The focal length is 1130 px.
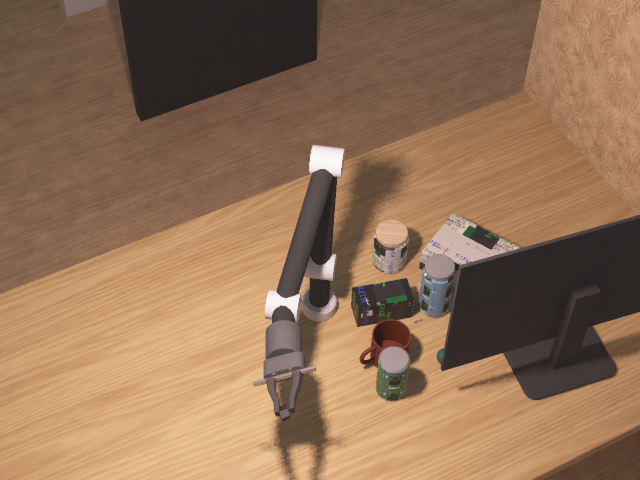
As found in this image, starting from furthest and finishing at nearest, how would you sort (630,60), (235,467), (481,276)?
(630,60), (235,467), (481,276)

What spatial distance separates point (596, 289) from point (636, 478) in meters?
1.00

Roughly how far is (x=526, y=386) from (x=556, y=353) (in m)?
0.10

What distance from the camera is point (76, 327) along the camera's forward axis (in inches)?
100.46

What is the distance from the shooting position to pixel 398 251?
2.59m

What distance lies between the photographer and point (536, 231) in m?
2.74

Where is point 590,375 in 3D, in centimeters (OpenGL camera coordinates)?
(59.2, -29.7, -248.0)

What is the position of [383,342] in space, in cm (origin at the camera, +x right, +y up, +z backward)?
(14.2, -22.9, -253.3)

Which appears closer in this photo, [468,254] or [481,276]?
[481,276]

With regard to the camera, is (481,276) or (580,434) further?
(580,434)

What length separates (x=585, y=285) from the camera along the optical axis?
2.30m

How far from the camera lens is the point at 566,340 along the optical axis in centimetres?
240.1

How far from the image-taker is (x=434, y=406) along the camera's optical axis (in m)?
2.44

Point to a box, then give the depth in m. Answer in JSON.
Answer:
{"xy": [382, 302], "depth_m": 2.517}

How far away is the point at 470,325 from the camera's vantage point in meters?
2.27

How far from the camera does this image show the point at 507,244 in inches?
103.65

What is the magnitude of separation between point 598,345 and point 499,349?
28.2 cm

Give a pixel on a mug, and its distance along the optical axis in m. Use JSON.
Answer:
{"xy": [385, 338], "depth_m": 2.531}

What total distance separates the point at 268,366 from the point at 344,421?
313mm
